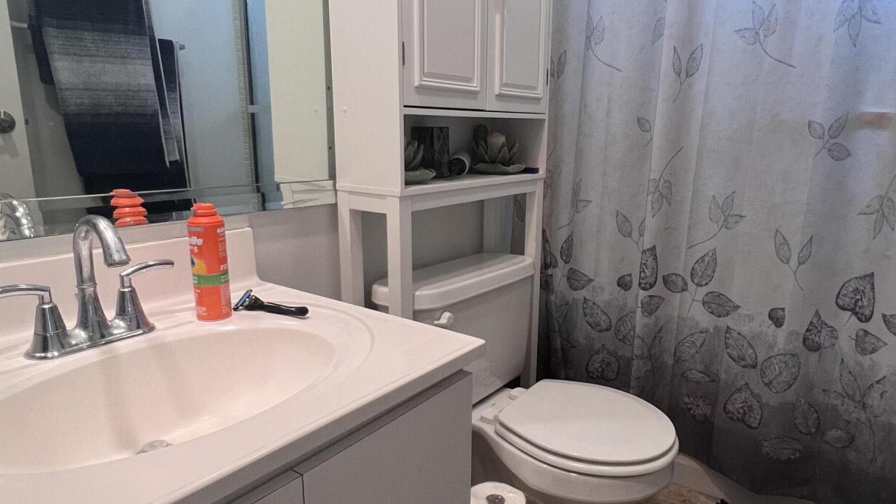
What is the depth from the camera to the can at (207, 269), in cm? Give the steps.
Edges: (203, 203), (214, 321)
True span parallel to the image plane: about 18.4 cm
Span in the image = sqrt((214 - 203)^2 + (321 - 203)^2) = 119 px
Focal length: about 550 px
Depth = focal length * true span / span in the image = 550 * 18.4 / 119 = 85.0 cm
